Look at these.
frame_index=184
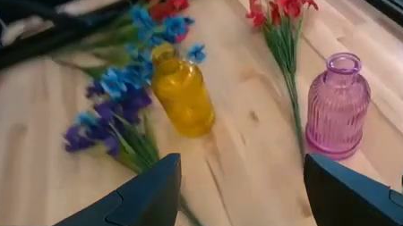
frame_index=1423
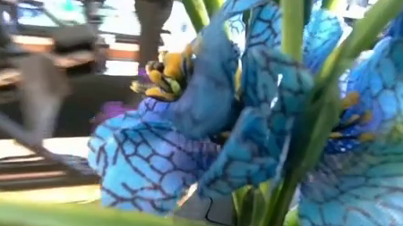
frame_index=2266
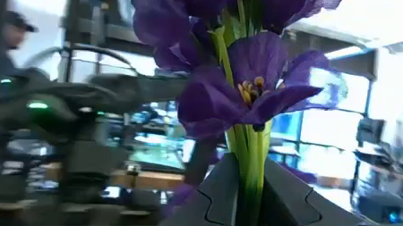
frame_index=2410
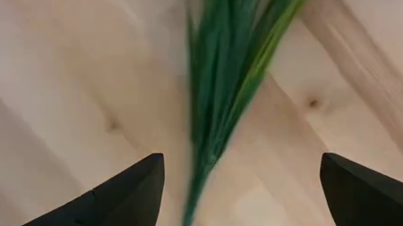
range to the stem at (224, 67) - 0.156 m
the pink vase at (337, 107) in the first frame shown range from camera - 0.277 m
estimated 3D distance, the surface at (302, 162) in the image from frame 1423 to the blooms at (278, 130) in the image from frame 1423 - 0.011 m
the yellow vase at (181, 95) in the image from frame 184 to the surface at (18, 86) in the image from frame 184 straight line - 0.416 m
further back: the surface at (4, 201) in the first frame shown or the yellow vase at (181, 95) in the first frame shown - the surface at (4, 201) in the first frame shown
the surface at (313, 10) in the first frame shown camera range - 0.512 m
